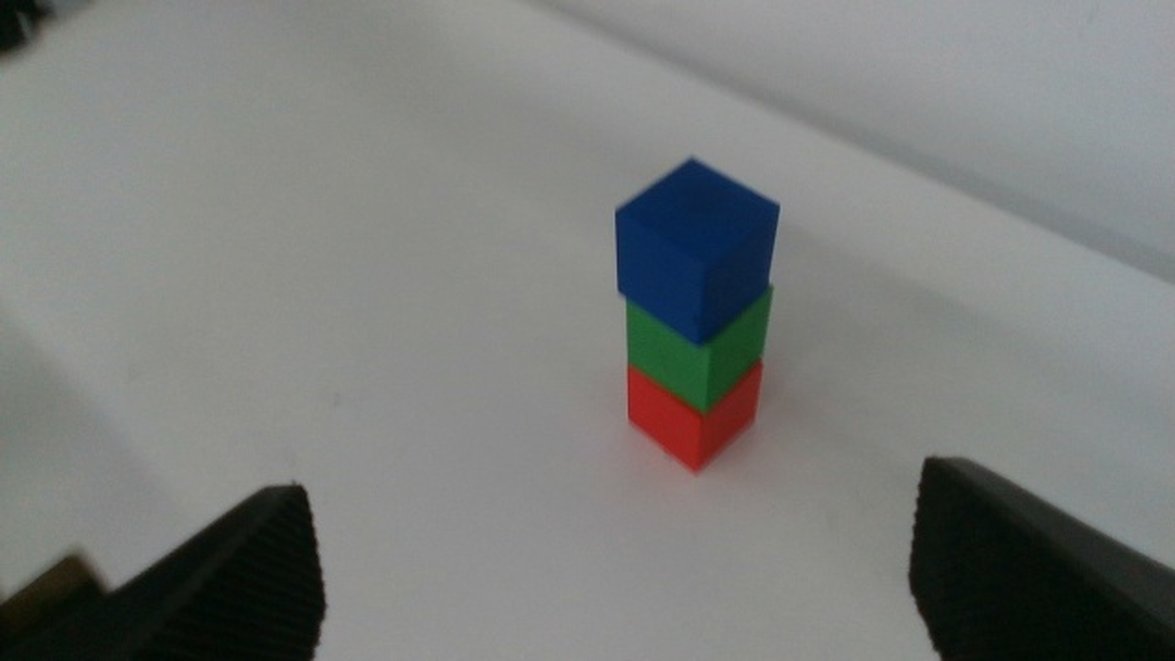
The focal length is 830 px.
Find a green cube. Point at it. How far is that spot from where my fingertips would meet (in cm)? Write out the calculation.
Where the fingertips would meet: pixel (626, 558), depth ≈ 11.9 cm
Green cube: pixel (694, 369), depth ≈ 37.8 cm
Ahead = object depth - fingertip depth = 37.8 - 11.9 = 25.9 cm
Right of the fingertips ≈ 4.7 cm
Down from the fingertips ≈ -1.6 cm
Straight-line distance = √(ahead² + right² + down²) = √(25.9² + 4.7² + (-1.6)²) = 26.4 cm
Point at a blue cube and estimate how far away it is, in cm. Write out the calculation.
Pixel: (694, 226)
Opposite edges: (629, 202), (762, 291)
Apparent size = √((762 - 629)² + (291 - 202)²) = 160 px
Physical size ≈ 7.2 cm
Depth = focal length · physical size / apparent size = 830 · 7.2 / 160 = 37.4 cm
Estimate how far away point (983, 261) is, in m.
0.53
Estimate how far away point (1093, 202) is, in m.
0.59
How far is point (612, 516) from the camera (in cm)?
41.3
